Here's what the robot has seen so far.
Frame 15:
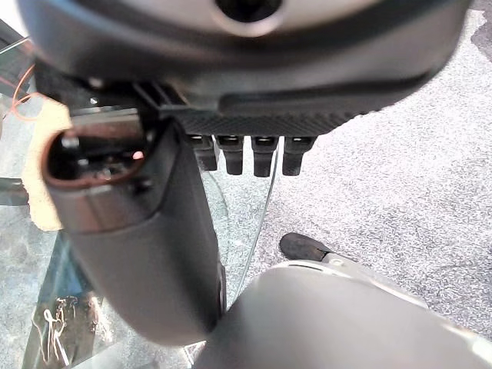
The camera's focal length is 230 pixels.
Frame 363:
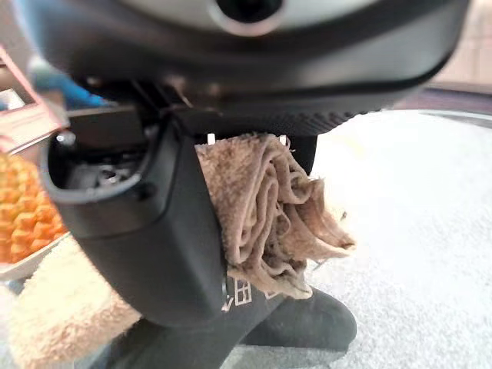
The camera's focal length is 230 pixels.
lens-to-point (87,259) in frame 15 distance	56mm
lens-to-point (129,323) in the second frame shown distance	128mm
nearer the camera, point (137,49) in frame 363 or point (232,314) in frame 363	point (137,49) in frame 363
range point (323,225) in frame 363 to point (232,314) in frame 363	68mm
